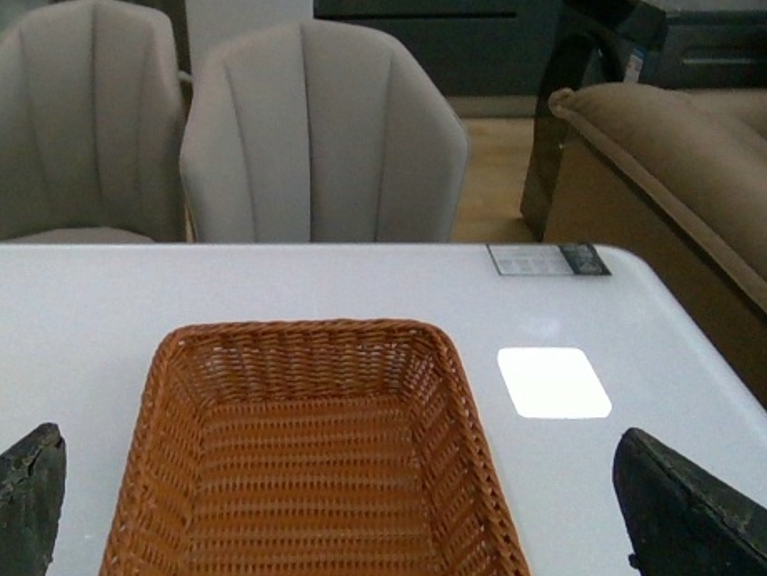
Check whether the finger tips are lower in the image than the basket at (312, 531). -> No.
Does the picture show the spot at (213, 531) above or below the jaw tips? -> Below.
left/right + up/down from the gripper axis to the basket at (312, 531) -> Right: 1.1 centimeters, down: 30.8 centimeters.
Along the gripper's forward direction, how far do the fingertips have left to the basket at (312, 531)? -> Roughly 24.6 centimeters.
